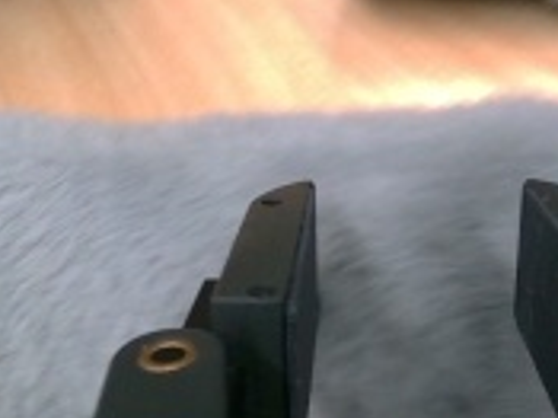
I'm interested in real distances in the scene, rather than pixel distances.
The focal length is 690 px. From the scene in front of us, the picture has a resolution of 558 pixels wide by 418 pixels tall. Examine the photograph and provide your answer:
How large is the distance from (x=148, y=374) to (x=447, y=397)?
0.156ft

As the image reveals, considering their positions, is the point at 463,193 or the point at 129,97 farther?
the point at 129,97

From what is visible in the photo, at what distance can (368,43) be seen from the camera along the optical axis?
0.182 m

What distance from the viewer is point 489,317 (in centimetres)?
9.8

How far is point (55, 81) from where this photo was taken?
194 millimetres

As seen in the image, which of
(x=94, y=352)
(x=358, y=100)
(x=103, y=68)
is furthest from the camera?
(x=103, y=68)

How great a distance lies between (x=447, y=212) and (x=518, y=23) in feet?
0.296

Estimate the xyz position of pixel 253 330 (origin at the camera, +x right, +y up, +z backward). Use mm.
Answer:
(-2, -12, -71)

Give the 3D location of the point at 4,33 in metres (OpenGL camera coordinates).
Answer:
(-0.078, 0.050, -0.207)

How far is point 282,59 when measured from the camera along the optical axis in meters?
0.184

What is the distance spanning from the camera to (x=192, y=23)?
19.6 cm

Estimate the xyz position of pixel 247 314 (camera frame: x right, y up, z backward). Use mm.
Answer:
(-3, -11, -71)

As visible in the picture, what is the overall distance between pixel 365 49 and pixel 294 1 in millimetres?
27

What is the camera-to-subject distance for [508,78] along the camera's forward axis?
169 millimetres

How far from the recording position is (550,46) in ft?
0.562

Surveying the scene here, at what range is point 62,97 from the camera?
192 mm

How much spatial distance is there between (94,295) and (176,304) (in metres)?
0.014

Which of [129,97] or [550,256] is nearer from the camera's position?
[550,256]

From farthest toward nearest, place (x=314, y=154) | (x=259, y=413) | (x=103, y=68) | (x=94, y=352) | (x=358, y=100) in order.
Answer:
(x=103, y=68), (x=358, y=100), (x=314, y=154), (x=94, y=352), (x=259, y=413)

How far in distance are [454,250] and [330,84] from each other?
85mm

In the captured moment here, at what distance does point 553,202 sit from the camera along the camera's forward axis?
8.7 centimetres

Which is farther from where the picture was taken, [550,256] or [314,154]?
[314,154]

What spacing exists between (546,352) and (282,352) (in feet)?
0.121
